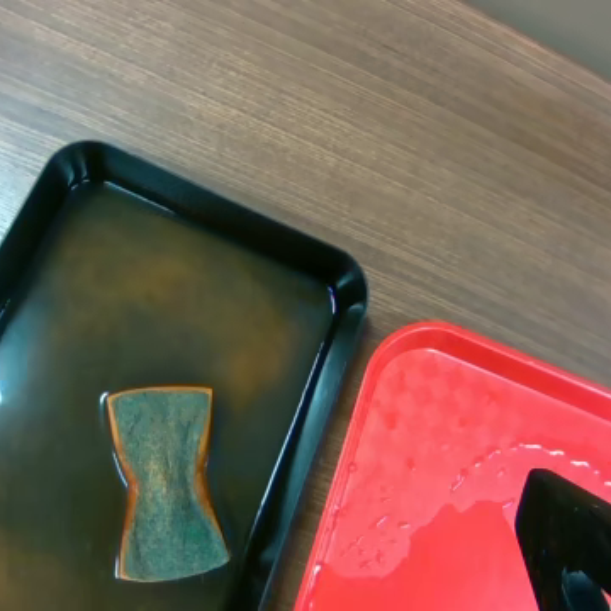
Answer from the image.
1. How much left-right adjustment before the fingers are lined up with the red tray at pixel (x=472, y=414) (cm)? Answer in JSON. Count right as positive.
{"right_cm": 14}
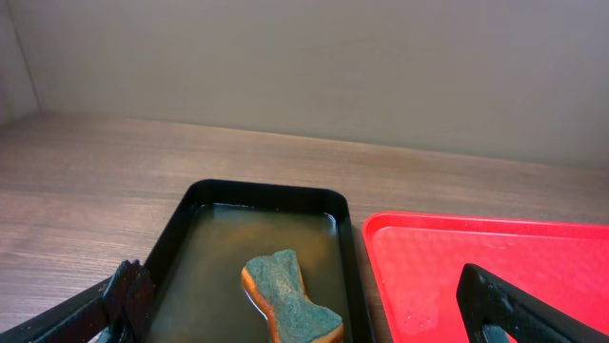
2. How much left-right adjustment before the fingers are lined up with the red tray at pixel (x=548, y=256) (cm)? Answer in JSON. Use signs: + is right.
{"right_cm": 30}
